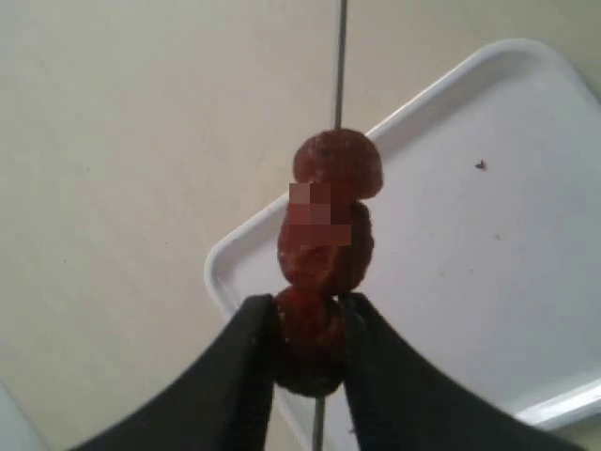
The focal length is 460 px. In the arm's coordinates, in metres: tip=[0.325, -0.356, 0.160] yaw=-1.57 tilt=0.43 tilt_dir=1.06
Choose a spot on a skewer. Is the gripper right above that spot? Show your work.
Skewer: at (340, 55)
Spot straight below the gripper: (305, 327)
Offset right in the picture ≈ -0.044 m, after correcting for the viewing angle (in raw pixels, the point is right of the landing spot)
Offset up in the picture ≈ 0.096 m
Picture right, in the arm's axes = (cos(yaw), sin(yaw)) = (cos(-1.57), sin(-1.57)) = (0.001, -1.000)
Picture up, in the arm's axes = (-sin(yaw), cos(yaw)) = (1.000, 0.001)
Move = offset right × picture right + offset up × picture up = -0.044 × (0.001, -1.000) + 0.096 × (1.000, 0.001) = (0.096, 0.044) m
Goal = tip + move = (0.325, -0.356) + (0.096, 0.044) = (0.421, -0.312) m
Distance to move = √(0.096² + 0.044²) = 0.106 m
Lined up (within 0.02 m)? 0.106 ≥ 0.02, so no
